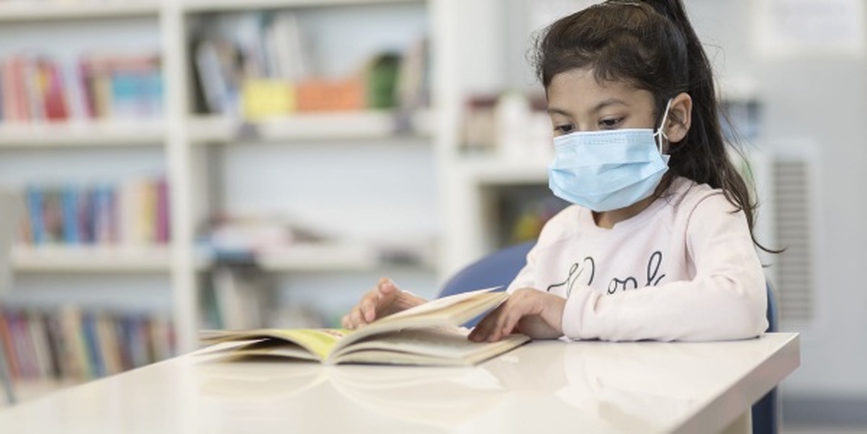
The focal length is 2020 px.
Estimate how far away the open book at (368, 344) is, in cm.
213.2
